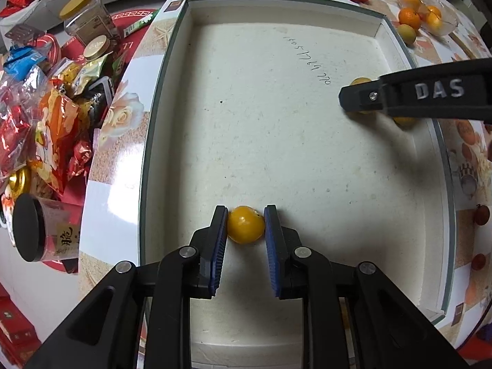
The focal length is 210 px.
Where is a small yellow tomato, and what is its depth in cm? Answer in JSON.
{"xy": [245, 225], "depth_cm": 10.9}
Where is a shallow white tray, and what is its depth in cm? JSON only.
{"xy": [313, 136], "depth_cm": 14.3}
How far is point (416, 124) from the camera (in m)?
0.139
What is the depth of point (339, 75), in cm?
16.0
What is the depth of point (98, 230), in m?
0.129
